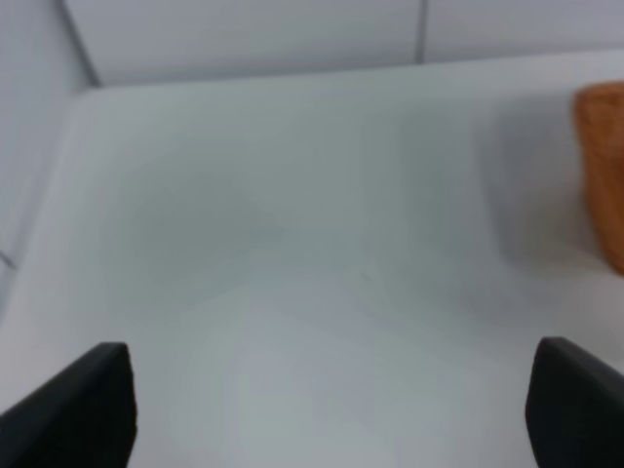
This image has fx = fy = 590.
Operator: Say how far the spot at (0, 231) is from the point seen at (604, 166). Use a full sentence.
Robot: The straight-line distance between the spot at (0, 231) and the point seen at (604, 166) is 22 inches.
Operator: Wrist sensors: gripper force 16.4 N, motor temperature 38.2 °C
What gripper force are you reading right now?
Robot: My gripper force reading is 16.4 N.
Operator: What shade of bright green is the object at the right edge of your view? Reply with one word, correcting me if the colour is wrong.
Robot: Brown
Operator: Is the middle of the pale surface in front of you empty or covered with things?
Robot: The middle of the surface is empty.
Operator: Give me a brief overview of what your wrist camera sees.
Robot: I see a mostly bare, pale grey surface with lighter panels behind it and to the left. A brown object is partly cut off at the right edge, with a faint shadow beside it. Two dark, rounded gripper fingers show in the bottom corners.
